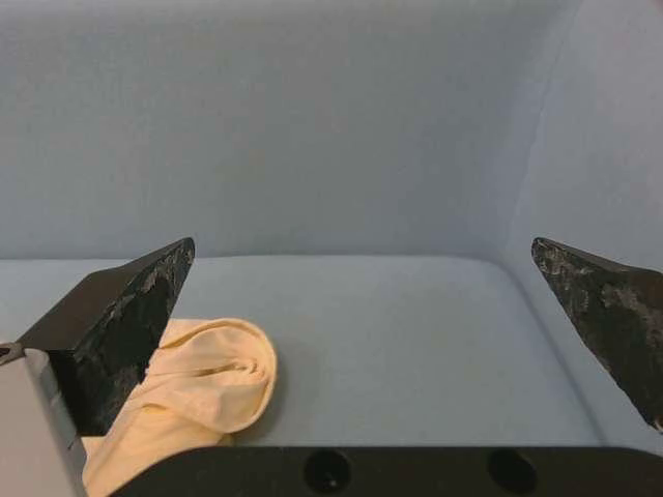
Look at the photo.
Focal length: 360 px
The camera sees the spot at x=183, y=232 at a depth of fifty-three centimetres.
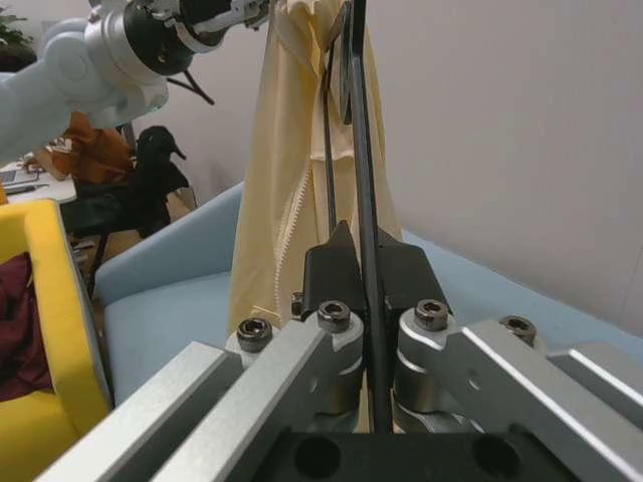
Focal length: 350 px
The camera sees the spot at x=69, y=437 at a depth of sixty-nine centimetres.
